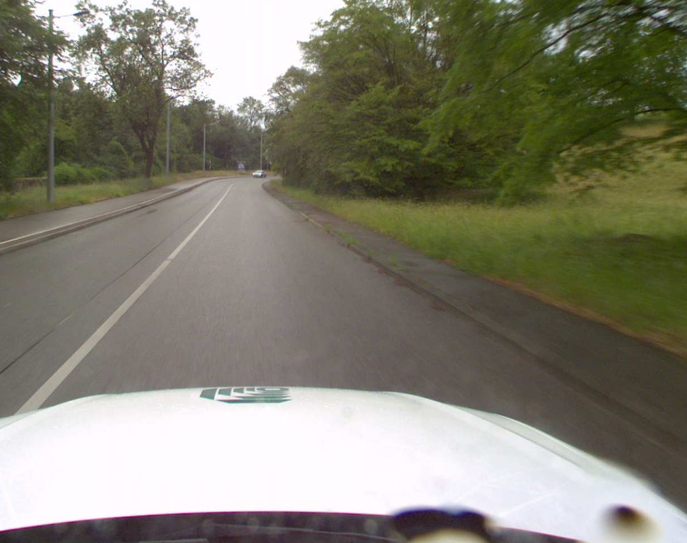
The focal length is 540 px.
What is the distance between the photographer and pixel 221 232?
15521mm

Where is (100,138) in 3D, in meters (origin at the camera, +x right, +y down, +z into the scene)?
(-27.55, -14.50, 56.53)

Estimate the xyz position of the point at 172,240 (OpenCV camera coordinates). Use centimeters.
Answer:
(-431, -70, 1319)

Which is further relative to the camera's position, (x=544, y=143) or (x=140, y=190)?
(x=140, y=190)

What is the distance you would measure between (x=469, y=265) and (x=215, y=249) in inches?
210

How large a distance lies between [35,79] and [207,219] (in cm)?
841

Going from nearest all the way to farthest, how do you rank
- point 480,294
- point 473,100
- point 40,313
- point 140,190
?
1. point 40,313
2. point 480,294
3. point 473,100
4. point 140,190

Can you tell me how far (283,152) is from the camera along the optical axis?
50198 millimetres

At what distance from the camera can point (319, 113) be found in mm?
24894

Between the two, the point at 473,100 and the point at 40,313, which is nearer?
the point at 40,313

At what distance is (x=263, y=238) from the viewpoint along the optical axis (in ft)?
47.6

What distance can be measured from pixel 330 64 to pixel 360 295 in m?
20.5

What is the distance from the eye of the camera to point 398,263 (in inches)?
381

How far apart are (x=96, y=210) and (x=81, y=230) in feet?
23.5

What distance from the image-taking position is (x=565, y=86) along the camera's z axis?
35.9ft

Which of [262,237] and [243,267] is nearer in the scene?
[243,267]

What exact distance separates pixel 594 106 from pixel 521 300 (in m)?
5.84

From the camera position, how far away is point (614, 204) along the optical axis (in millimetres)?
23129

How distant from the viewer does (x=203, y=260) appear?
33.8 feet

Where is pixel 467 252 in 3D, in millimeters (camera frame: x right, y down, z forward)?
(2102, -389, 10347)

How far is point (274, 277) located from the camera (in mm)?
8757

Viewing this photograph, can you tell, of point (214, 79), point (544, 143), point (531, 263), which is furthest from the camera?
point (214, 79)

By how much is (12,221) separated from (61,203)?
679 cm
